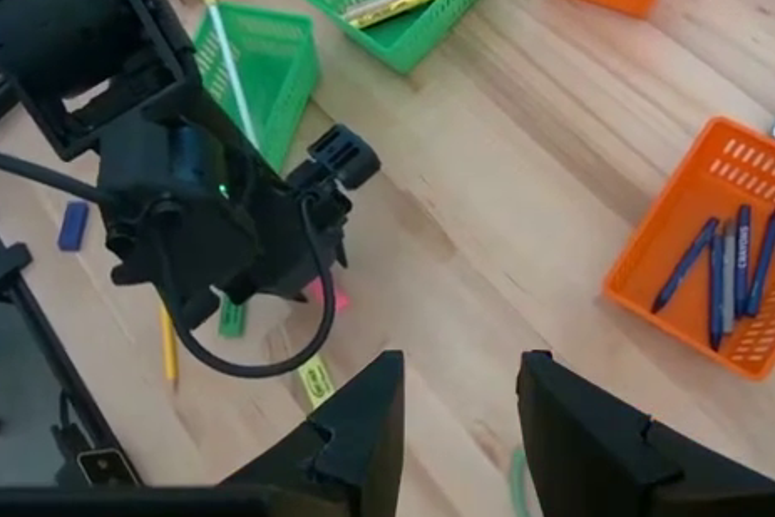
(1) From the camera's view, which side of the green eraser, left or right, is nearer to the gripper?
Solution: right
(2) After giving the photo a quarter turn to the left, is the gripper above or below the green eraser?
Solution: above
